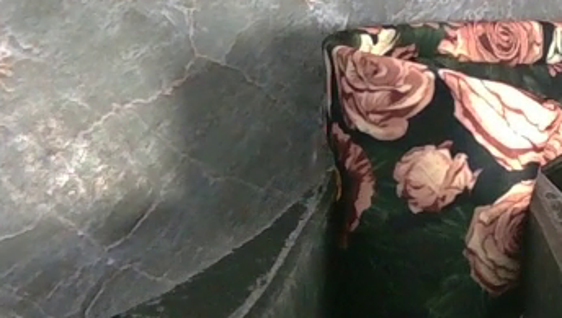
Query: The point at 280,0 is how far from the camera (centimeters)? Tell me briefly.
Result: The point at 280,0 has a depth from the camera of 15.8 centimeters.
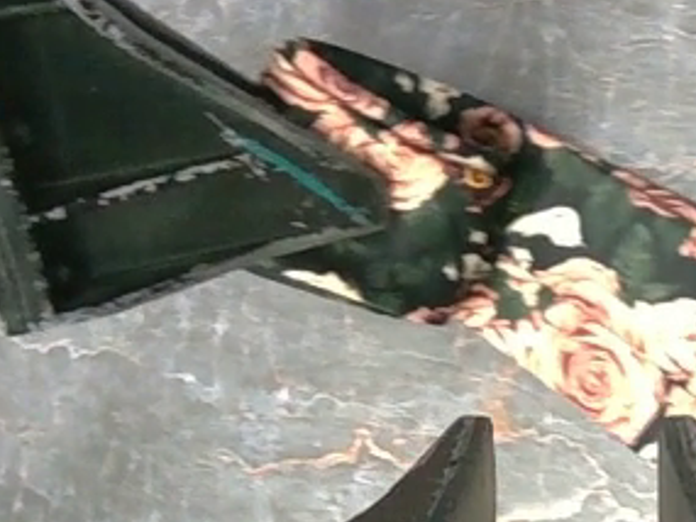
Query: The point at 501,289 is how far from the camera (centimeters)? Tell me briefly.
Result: The point at 501,289 has a depth from the camera of 26.7 centimeters.
